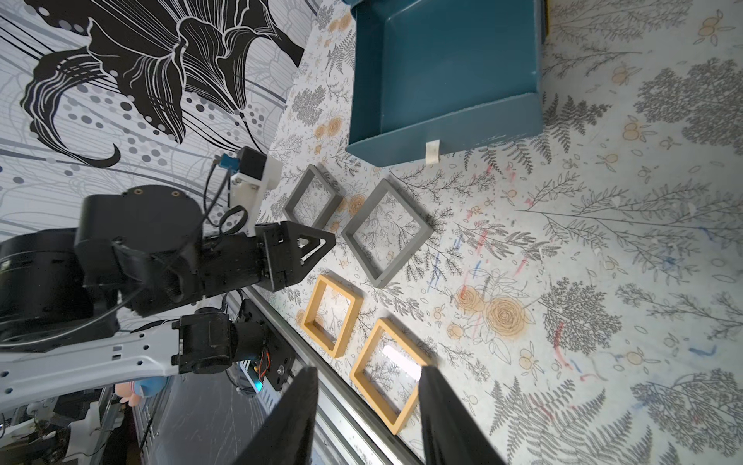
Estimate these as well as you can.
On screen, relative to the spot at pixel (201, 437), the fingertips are higher.
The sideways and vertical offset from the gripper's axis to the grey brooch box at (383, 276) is 20 millimetres right and 126 millimetres down.
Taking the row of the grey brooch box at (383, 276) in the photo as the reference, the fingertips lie below it.
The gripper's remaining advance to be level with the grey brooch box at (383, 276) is 237 millimetres.
